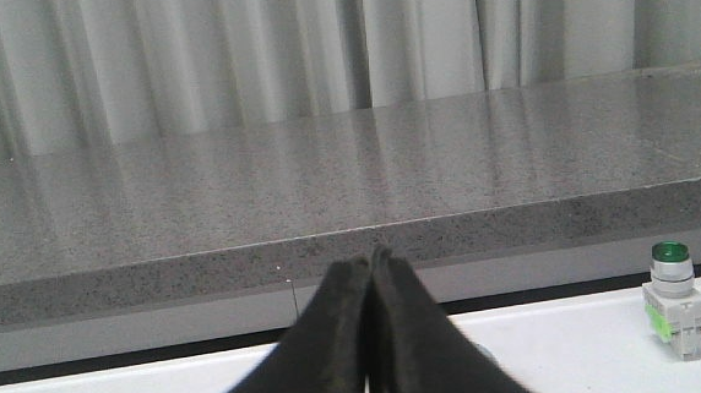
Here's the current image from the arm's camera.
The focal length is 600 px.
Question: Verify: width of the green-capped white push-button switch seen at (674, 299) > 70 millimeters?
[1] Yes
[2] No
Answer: [2] No

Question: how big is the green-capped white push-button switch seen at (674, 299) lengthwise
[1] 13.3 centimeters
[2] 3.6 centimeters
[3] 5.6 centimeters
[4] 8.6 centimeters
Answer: [4] 8.6 centimeters

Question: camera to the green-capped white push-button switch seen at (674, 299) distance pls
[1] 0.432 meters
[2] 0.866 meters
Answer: [1] 0.432 meters

